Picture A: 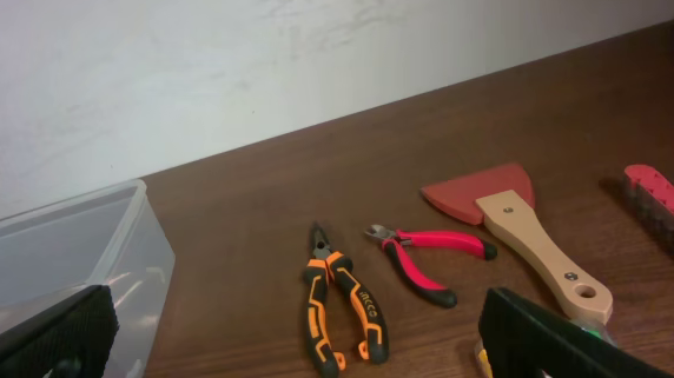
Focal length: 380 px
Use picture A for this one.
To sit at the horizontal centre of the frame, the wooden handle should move left.
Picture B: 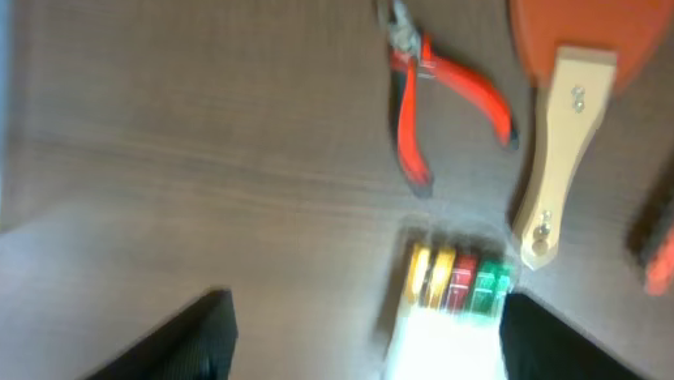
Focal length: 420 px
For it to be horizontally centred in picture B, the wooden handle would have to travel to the left.
